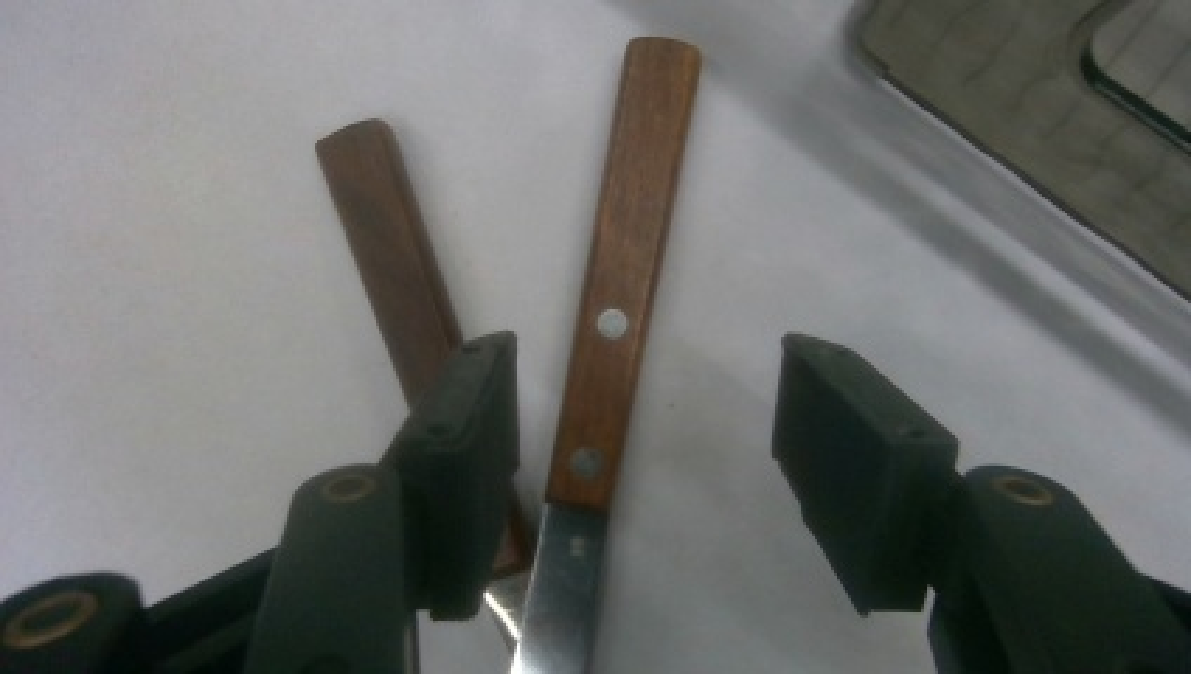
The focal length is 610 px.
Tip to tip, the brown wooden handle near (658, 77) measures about 0.096 meters.
